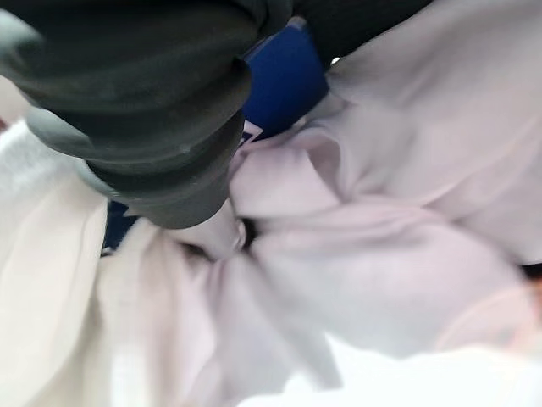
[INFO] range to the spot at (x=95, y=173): 6.2 centimeters.
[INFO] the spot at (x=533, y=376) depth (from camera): 8.4 centimeters.
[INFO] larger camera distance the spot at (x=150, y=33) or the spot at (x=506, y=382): The spot at (x=506, y=382).
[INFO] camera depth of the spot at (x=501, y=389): 7.3 centimeters.
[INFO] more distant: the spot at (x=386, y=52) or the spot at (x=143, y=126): The spot at (x=386, y=52).
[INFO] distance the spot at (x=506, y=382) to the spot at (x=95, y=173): 12.2 centimeters.
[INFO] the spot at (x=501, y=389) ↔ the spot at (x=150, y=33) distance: 11.8 centimeters.
